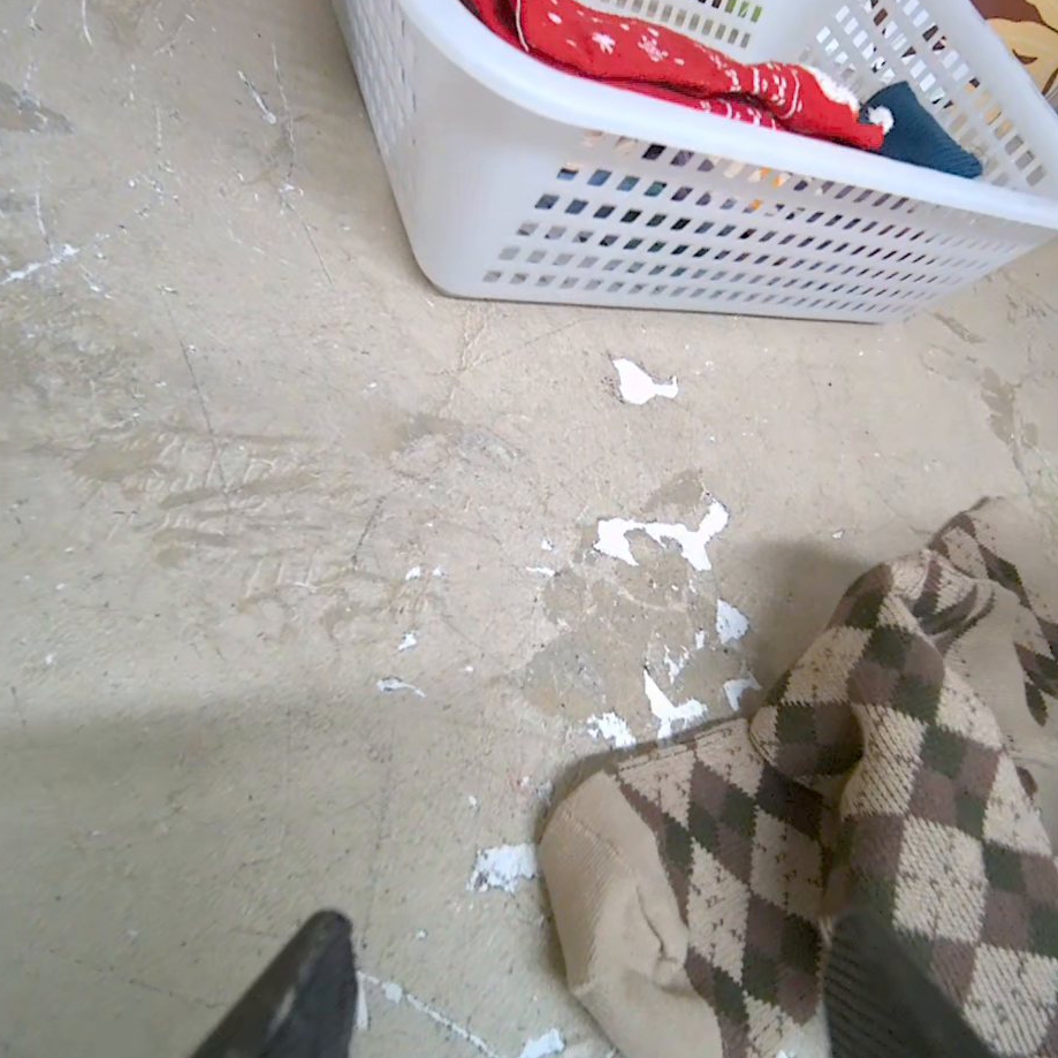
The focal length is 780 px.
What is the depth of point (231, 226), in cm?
25.5
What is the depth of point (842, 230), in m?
0.296
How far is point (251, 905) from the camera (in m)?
0.168
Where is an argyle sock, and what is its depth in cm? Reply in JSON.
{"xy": [868, 774], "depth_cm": 20.5}
